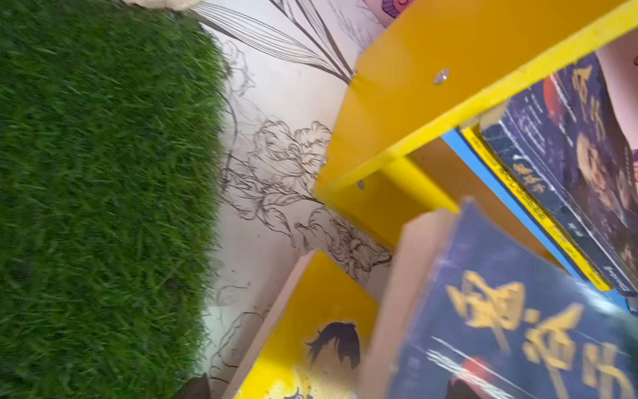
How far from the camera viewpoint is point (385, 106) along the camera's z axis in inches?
9.95

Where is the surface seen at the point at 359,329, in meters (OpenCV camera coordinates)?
(0.031, 0.093, 0.230)

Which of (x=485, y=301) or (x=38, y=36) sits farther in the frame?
(x=38, y=36)

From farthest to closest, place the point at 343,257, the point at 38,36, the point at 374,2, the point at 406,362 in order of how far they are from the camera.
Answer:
the point at 374,2, the point at 343,257, the point at 38,36, the point at 406,362

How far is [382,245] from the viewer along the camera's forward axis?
326mm

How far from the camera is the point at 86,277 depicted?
16.0 centimetres

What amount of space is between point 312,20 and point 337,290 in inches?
11.30

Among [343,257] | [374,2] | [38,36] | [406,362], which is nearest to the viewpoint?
[406,362]

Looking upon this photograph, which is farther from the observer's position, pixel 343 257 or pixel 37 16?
pixel 343 257

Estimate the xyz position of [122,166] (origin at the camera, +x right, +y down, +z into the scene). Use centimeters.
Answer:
(-11.3, -1.7, 18.2)

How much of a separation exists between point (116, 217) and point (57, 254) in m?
0.030

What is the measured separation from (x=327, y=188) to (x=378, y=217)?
0.074 m

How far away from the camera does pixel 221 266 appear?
0.223 meters

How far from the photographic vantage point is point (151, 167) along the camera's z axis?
0.618 ft

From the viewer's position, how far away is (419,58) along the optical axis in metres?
0.247

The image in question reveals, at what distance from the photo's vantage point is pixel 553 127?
0.199m

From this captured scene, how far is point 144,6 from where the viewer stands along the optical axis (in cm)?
23.6

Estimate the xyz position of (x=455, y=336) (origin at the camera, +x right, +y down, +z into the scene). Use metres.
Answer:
(0.062, 0.059, 0.136)

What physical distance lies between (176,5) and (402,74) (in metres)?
0.188

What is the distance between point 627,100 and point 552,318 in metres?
0.484

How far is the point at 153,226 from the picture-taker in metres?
0.179

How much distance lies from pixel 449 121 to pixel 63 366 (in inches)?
9.22

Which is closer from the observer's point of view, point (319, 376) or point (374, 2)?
point (319, 376)
